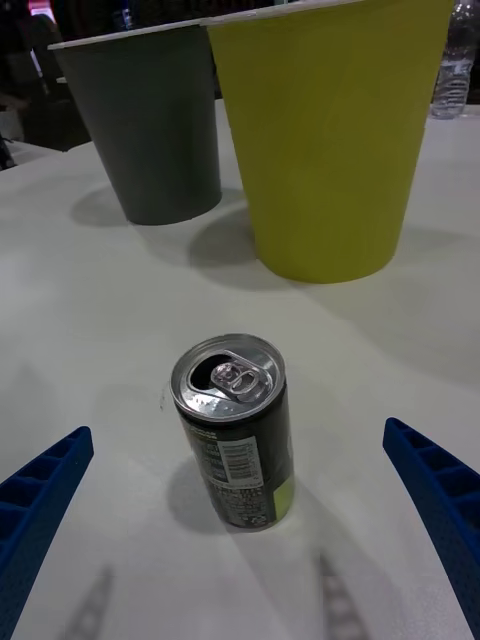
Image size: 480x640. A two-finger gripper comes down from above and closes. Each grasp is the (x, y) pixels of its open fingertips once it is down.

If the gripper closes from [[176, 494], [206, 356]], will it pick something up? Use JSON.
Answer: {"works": true}

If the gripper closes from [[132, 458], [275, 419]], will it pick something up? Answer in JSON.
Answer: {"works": false, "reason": "finger_hits_object"}

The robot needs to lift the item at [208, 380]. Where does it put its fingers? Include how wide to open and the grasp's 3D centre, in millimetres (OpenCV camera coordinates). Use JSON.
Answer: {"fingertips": [[160, 430], [308, 398]], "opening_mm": 75, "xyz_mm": [0, 45, 194]}

